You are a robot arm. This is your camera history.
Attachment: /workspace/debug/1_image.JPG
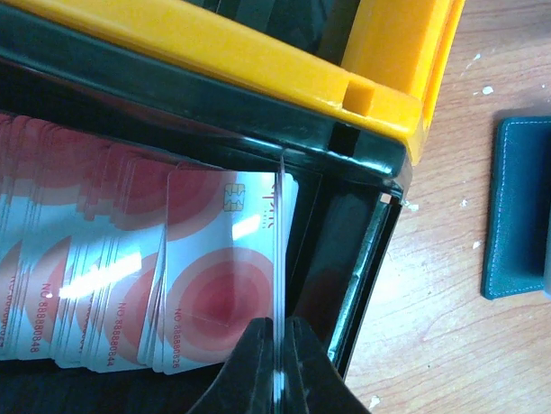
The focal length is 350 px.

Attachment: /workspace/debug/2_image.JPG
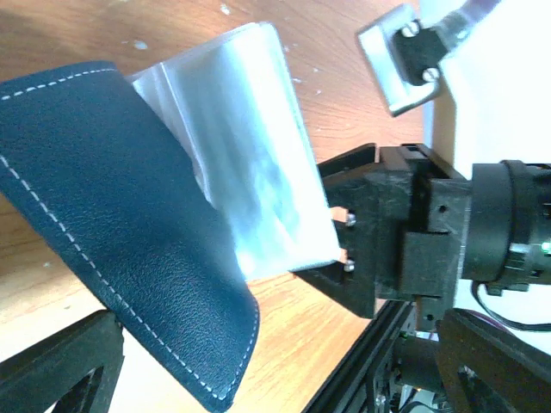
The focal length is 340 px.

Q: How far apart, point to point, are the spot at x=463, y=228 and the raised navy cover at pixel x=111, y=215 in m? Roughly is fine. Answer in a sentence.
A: A straight line from the spot at x=463, y=228 to the raised navy cover at pixel x=111, y=215 would be 0.12 m long.
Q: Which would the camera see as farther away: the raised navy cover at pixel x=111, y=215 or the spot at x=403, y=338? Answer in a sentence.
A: Comparing how far the raised navy cover at pixel x=111, y=215 and the spot at x=403, y=338 are from the camera, the farther is the spot at x=403, y=338.
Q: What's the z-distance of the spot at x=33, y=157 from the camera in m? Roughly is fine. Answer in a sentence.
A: The distance from the camera to the spot at x=33, y=157 is 0.08 m.
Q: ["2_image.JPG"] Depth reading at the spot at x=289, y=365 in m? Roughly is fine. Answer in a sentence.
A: Looking through the camera, the spot at x=289, y=365 is about 0.25 m away.
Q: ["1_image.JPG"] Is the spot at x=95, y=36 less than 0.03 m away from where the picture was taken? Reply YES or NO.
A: NO
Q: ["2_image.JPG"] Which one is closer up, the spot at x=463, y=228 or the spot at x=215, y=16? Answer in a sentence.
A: The nearer to the camera, of the spot at x=463, y=228 and the spot at x=215, y=16, is the spot at x=463, y=228.
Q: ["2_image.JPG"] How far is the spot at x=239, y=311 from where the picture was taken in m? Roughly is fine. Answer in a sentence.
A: Looking through the camera, the spot at x=239, y=311 is about 0.12 m away.
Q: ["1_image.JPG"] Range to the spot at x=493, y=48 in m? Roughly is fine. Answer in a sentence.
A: The distance from the camera to the spot at x=493, y=48 is 0.18 m.
